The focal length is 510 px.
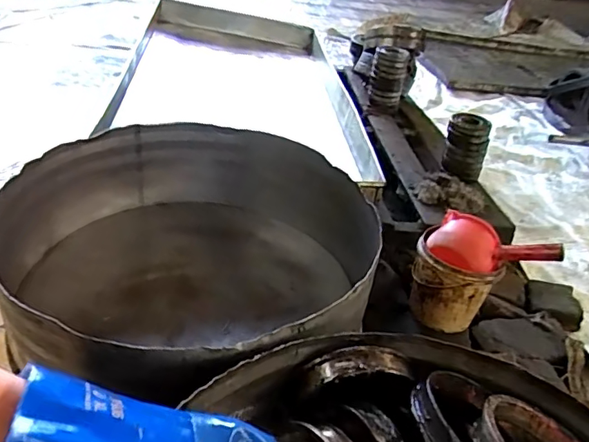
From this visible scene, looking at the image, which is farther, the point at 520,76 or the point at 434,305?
the point at 520,76

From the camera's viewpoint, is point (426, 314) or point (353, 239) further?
point (426, 314)

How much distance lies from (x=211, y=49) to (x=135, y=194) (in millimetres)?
1277

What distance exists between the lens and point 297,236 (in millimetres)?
1055

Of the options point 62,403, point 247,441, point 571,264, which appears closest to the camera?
point 62,403

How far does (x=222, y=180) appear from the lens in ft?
3.422

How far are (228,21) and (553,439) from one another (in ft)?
6.759

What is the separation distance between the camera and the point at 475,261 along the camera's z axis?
1.013m

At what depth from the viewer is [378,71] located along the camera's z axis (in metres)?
1.791

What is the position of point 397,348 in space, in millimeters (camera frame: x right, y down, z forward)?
(126, 156, 624)

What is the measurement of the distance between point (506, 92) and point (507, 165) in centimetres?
68.5

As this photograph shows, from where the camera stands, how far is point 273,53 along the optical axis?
2.139m

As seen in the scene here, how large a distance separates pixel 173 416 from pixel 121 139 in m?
0.686

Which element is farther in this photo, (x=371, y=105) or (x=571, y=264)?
(x=371, y=105)

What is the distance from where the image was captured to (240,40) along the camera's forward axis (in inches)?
87.81

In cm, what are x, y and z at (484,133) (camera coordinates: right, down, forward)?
(52.6, -24.3, 140.2)

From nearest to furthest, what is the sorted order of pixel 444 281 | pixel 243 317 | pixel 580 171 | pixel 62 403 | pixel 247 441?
pixel 62 403
pixel 247 441
pixel 243 317
pixel 444 281
pixel 580 171

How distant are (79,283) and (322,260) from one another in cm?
45.3

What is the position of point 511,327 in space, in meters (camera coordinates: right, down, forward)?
(0.480, 0.236, 1.125)

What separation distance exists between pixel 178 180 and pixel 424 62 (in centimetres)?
170.0

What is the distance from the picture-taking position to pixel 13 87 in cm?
195.0

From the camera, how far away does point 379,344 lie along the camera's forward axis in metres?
0.607

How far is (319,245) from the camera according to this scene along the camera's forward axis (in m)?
1.026
